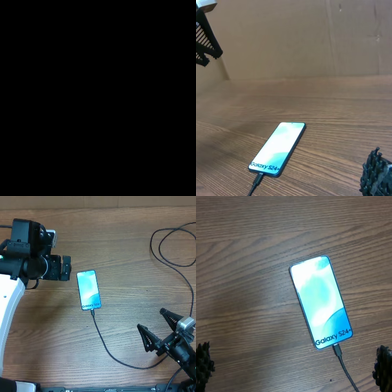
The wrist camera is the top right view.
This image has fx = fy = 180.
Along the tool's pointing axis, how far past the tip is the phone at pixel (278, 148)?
23.0 cm
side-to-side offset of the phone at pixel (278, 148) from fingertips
0.7 cm to the left
